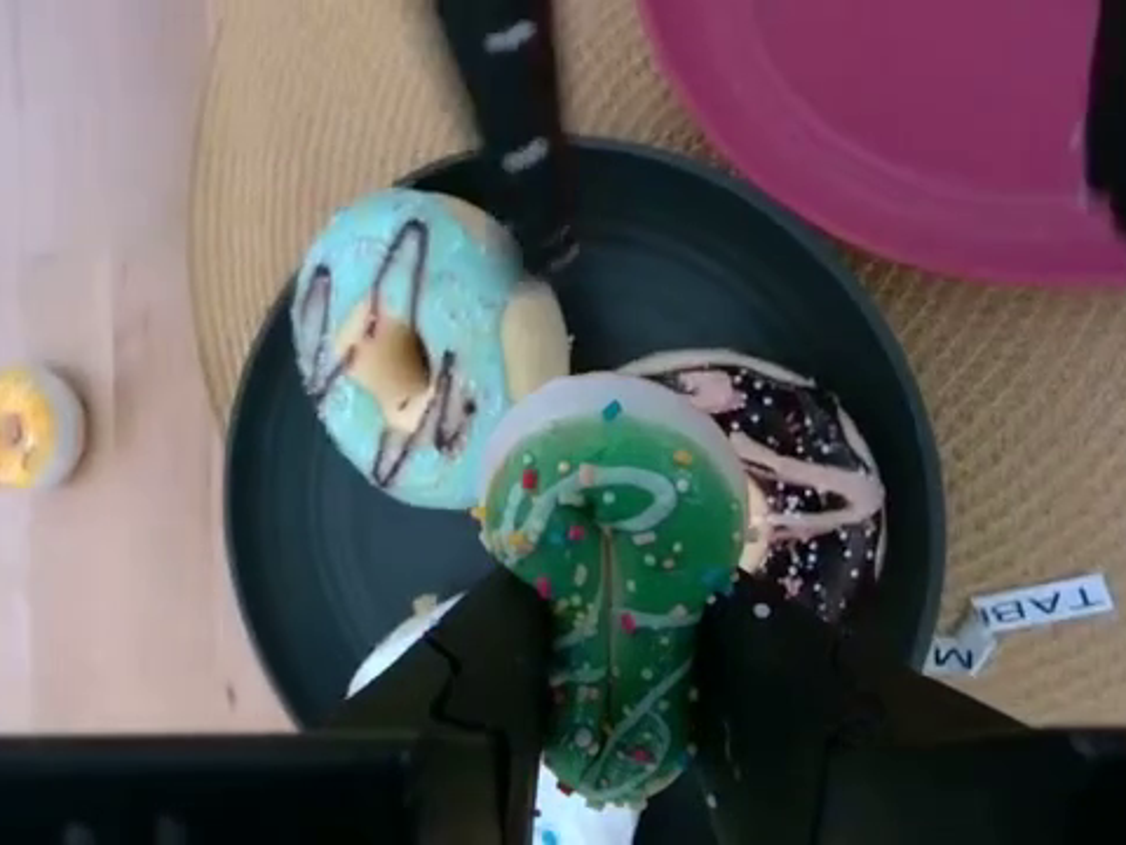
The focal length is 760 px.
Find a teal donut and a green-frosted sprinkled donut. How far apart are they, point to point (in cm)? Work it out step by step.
Teal donut: at (409, 353), depth ≈ 19.6 cm
Green-frosted sprinkled donut: at (606, 552), depth ≈ 8.2 cm
Offset in the image plane ≈ 5.1 cm
Depth offset = 19.6 - 8.2 = 11.4 cm
Straight-line distance = √(offset in the image plane² + depth offset²) = √(5.1² + 11.4²) = 12.5 cm
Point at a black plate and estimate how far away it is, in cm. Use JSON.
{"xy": [268, 472], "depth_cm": 23.4}
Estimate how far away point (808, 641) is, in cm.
7.3
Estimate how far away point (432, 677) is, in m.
0.07
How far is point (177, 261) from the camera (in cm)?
27.2
